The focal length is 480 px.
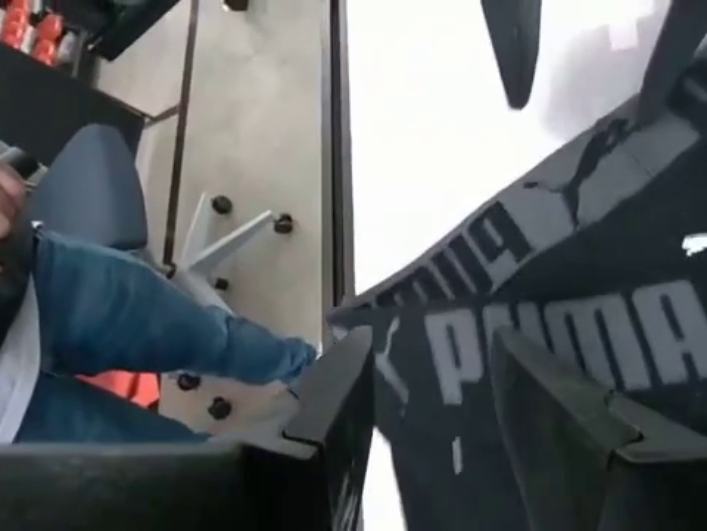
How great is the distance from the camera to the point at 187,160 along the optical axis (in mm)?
1931

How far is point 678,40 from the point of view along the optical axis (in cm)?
14.1

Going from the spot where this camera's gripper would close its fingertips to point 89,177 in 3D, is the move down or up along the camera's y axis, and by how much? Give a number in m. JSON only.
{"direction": "up", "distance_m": 0.220}

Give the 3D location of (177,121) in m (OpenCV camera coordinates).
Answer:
(-0.738, -0.606, 2.071)

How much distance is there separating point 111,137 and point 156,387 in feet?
2.677

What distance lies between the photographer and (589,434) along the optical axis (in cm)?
6.0

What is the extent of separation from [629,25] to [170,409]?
5.370 ft

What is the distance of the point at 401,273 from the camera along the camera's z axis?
0.183 m

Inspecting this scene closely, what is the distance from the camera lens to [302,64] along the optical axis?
160.2 centimetres

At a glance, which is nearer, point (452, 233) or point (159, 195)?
point (452, 233)

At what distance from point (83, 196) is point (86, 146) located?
152 mm

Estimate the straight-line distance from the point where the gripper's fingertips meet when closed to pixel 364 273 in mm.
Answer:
88

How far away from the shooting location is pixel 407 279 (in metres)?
0.181

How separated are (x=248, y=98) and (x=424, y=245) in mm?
1742

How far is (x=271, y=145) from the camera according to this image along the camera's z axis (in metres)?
1.597

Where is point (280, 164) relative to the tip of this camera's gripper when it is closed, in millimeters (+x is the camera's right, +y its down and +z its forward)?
(-247, -340, 1434)

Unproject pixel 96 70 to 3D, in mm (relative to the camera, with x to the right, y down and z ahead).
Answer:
(-1474, -1124, 2850)

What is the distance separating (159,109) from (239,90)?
591mm

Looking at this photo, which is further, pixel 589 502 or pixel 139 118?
pixel 139 118

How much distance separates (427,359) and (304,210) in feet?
4.179

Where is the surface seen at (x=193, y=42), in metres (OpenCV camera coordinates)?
(-0.707, -0.994, 2.178)

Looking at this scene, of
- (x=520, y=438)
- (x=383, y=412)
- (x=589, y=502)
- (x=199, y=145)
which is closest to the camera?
(x=589, y=502)

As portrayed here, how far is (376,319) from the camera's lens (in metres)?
0.183

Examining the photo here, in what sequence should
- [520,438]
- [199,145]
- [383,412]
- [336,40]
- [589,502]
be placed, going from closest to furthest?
[589,502] → [520,438] → [383,412] → [336,40] → [199,145]

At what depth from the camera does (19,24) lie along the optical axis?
277.3 cm

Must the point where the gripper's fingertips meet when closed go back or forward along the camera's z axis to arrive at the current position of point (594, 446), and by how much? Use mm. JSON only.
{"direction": "back", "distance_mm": 49}

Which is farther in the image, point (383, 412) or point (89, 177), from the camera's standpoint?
point (89, 177)
